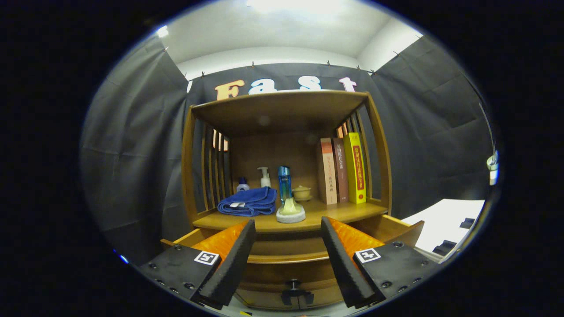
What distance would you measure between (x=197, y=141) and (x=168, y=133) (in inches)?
12.57

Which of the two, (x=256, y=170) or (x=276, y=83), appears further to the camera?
(x=276, y=83)

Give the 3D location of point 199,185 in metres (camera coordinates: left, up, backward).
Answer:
(0.629, -0.174, -0.915)

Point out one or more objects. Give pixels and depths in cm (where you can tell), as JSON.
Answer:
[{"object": "shelf board", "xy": [282, 108], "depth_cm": 43.7}, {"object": "countertop", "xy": [348, 212], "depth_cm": 36.6}, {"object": "white pump bottle", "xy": [264, 177], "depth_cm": 65.6}, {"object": "blue bottle", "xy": [284, 182], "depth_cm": 63.1}, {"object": "white table", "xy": [445, 223]}, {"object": "yellowish cup", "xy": [302, 192], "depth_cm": 59.3}]

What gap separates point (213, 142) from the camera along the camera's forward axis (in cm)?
54.5

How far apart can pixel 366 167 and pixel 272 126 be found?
424 millimetres

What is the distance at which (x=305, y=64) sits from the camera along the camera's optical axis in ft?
3.60

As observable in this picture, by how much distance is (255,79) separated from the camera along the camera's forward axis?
109.3 cm

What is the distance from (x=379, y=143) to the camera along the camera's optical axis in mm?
346

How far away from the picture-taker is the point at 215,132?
0.56 metres

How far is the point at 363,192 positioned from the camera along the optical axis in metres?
0.44

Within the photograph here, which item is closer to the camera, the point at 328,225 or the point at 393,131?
the point at 328,225

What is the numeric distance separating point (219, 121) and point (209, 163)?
0.18 meters

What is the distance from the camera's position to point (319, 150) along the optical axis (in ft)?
1.90

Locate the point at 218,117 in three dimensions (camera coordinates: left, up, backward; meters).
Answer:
(0.237, 0.189, -0.445)

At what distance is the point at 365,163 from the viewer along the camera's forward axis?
0.44 meters

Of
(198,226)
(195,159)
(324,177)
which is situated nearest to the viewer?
(198,226)

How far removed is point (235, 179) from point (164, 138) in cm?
79.1
